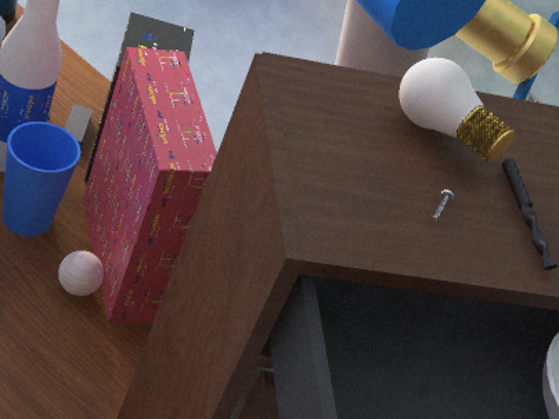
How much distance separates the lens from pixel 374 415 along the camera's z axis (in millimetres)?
688

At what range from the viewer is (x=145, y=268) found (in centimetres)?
108.0

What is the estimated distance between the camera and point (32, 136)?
45.14 inches

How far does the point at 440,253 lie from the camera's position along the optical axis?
2.237 ft

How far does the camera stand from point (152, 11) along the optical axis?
8.890 feet

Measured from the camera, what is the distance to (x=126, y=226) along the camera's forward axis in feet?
3.532

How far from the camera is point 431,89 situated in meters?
0.732

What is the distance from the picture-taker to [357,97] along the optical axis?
0.764 m

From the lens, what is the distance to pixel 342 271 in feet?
2.140
